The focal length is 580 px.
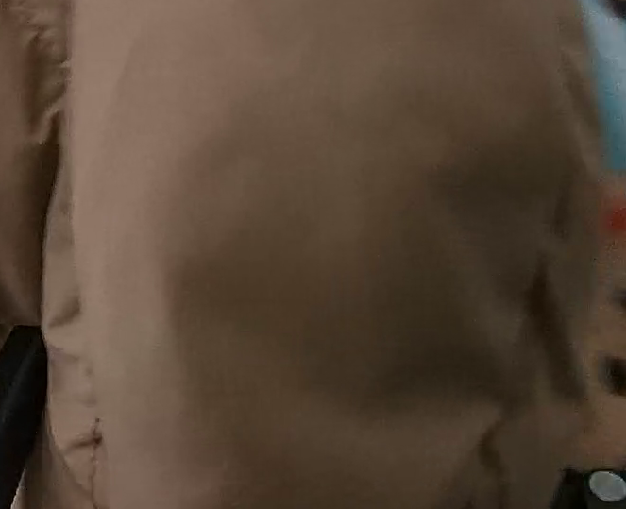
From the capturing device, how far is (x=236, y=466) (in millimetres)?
67

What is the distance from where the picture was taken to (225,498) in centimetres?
6.7

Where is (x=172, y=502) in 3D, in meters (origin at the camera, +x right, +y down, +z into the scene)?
(-0.016, 0.032, 0.068)

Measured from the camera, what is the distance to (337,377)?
0.068 metres

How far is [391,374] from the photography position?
0.070 metres

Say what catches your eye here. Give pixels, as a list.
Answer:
- jacket (303, 163)

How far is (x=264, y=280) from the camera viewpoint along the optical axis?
6.7 centimetres

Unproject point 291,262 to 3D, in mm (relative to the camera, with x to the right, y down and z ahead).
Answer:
(-2, 1, 67)

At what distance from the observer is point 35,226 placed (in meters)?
0.098

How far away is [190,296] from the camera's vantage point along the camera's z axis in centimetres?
6.7

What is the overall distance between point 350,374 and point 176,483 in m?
0.025

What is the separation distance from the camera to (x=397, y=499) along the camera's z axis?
69 millimetres
